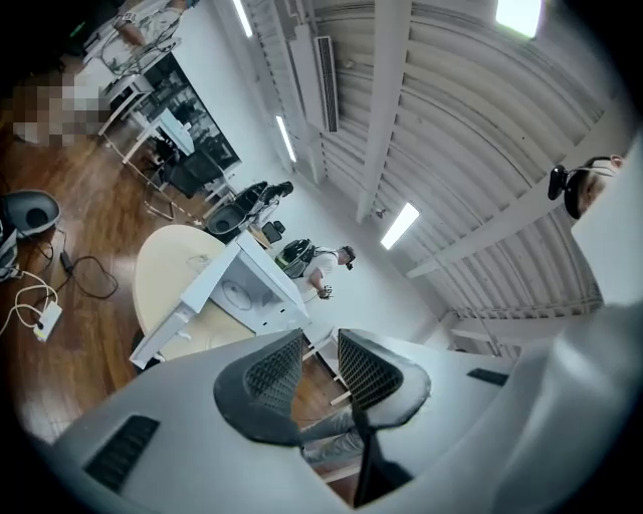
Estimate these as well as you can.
| farther from lens, the surface at (244, 180) or the surface at (385, 225) | surface at (244, 180) |
| the microwave @ (264, 277) depth from viewpoint (feet) | 1.8 |
| the surface at (447, 342) z distance from camera (feet) | 8.3 |
| depth reading for the surface at (320, 162) (feet) | 11.4 |
| distance from camera to the surface at (297, 279) (feet) | 4.9 |
